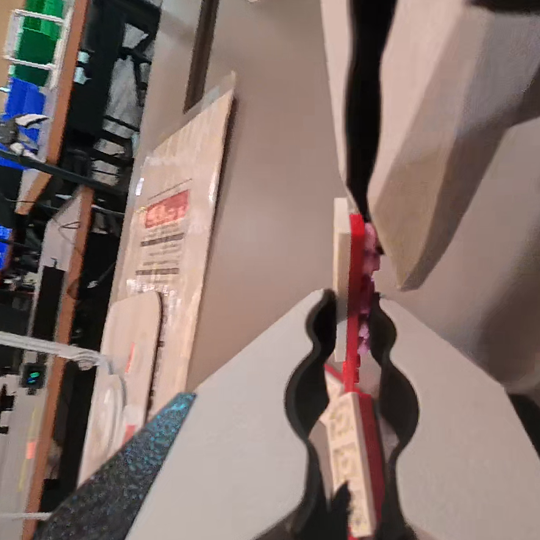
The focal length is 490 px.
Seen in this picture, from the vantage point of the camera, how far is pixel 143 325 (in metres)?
0.421

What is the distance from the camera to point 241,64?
369 millimetres

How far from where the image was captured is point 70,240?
1580mm

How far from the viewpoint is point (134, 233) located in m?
0.521

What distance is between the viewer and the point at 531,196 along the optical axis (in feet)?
0.449

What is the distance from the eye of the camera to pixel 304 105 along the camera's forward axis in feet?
0.899

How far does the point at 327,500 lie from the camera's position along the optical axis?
0.568 feet
